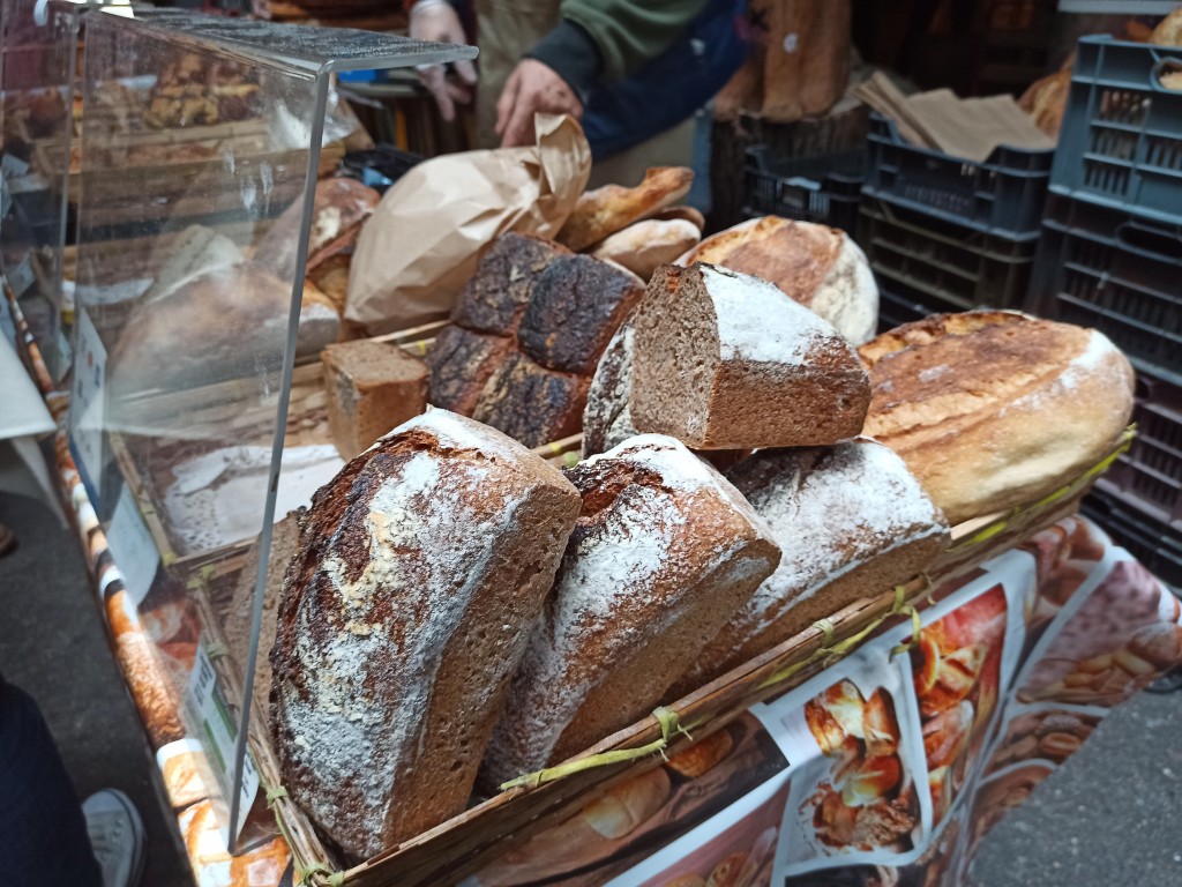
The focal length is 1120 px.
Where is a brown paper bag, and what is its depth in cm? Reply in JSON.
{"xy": [461, 222], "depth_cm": 116.2}
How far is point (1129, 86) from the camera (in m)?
1.110
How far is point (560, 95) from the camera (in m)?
1.372
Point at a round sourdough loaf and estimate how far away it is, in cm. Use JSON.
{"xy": [996, 405], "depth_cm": 85.2}
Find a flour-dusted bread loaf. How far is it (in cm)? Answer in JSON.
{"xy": [409, 624], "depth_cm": 61.1}
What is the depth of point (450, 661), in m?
0.617
